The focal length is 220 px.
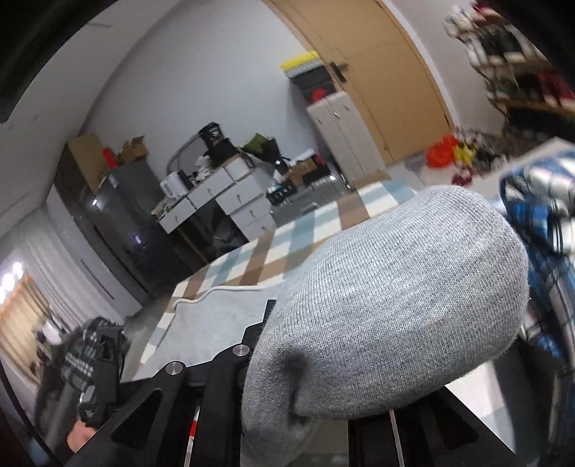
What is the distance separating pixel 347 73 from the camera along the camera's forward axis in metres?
1.310

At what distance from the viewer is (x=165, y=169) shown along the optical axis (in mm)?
1821

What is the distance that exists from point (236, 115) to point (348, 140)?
3.229ft

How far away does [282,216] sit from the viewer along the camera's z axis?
127.2 cm

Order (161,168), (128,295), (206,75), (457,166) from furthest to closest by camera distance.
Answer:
1. (128,295)
2. (161,168)
3. (206,75)
4. (457,166)

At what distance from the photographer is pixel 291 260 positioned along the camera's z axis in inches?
17.51

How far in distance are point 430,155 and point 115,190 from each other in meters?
2.527

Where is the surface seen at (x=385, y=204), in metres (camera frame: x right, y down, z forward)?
(0.182, -0.084, 0.409)

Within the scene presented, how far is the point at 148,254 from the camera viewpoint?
1783 millimetres

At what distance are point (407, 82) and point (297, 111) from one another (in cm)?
98.9

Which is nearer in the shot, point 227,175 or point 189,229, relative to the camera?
point 227,175

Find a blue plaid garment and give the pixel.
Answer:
(539, 234)

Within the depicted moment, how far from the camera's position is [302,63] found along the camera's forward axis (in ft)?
3.378

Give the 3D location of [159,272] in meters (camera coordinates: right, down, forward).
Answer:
(-1.335, 0.257, 1.893)

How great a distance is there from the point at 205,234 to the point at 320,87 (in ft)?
5.568

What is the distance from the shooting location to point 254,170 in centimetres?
146.6

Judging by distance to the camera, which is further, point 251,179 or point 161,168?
point 161,168

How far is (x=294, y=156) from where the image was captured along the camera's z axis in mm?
1729
